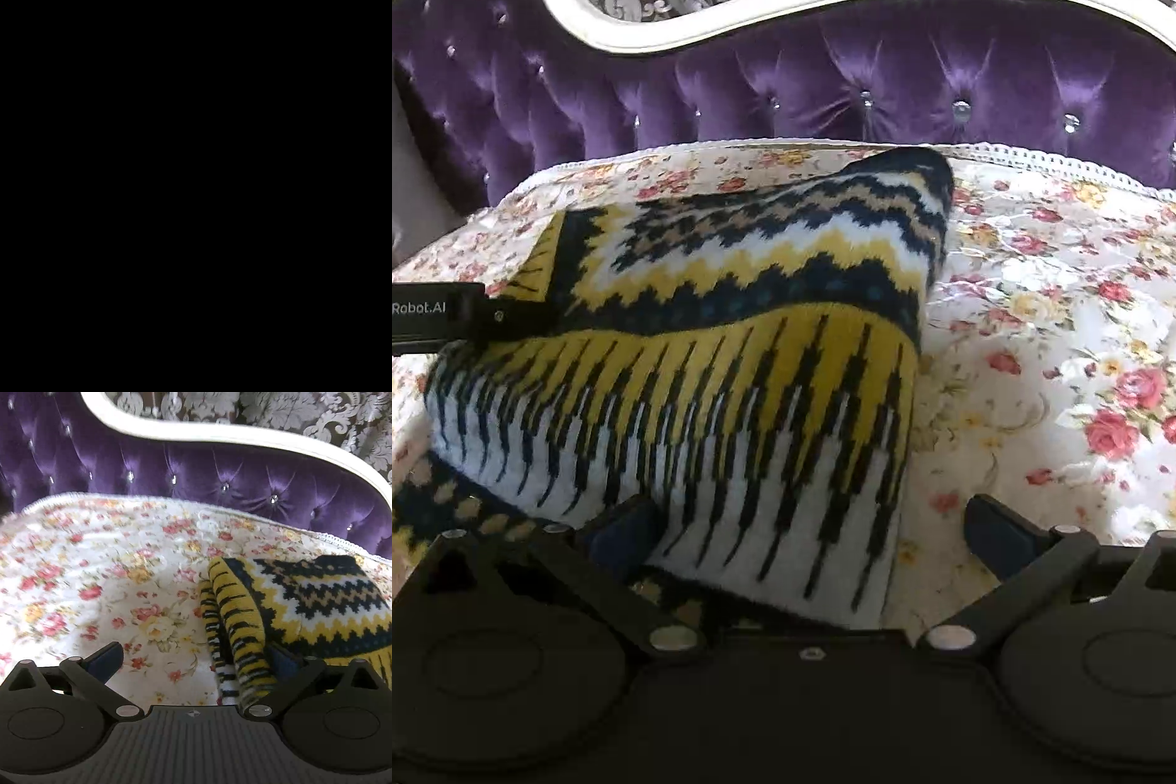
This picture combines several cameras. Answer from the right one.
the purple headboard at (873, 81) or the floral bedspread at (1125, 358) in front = the floral bedspread
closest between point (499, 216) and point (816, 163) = point (816, 163)
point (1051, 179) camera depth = 11.3 in
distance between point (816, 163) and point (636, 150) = 10.6 in
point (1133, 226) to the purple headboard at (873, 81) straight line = 9.6 in
